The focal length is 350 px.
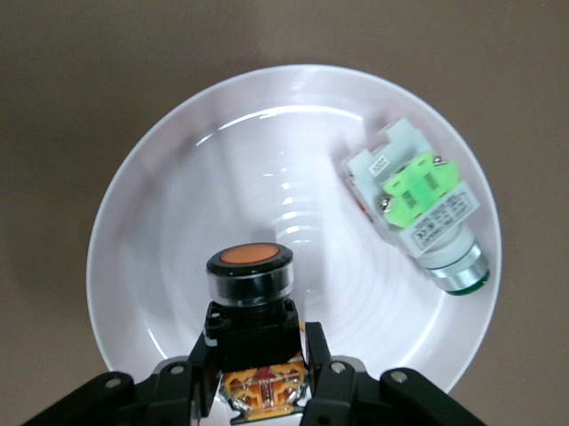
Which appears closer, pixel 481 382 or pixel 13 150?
pixel 13 150

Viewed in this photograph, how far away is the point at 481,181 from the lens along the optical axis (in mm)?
153

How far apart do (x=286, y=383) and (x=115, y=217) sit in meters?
0.095

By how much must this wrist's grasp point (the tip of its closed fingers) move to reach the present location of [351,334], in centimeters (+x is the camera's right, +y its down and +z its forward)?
(4.4, 0.1, 0.9)

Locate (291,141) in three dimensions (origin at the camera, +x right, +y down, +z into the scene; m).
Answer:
(0.002, -0.032, 0.152)

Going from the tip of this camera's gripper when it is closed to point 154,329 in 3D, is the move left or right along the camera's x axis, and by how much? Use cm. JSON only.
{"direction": "left", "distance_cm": 4.9}

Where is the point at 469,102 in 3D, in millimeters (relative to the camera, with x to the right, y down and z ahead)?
(90, -55, 168)

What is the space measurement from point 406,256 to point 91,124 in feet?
0.508

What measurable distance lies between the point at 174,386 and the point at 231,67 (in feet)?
0.409

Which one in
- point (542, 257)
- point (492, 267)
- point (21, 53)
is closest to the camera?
point (21, 53)

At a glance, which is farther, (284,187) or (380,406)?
(284,187)

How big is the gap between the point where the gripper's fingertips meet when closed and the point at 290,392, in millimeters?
33

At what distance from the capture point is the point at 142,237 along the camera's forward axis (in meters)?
0.147

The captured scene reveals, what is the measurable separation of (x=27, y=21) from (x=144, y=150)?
0.068 metres

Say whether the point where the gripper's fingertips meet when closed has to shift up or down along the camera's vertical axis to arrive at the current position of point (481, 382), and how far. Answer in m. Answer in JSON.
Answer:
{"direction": "down", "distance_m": 0.038}

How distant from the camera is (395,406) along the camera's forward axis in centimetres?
10.0

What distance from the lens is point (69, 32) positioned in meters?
0.136

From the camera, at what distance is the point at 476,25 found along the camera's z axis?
162mm

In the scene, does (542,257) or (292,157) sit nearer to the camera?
(292,157)

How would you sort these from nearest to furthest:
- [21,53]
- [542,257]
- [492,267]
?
[21,53] → [492,267] → [542,257]

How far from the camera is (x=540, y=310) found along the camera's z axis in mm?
196

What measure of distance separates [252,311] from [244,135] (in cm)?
7.3

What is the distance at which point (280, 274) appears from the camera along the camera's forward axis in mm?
129

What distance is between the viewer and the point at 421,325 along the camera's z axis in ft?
0.580

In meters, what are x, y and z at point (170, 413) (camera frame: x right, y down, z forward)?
(-0.030, 0.051, 0.087)

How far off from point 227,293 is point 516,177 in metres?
0.159

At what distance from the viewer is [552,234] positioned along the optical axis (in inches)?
7.43
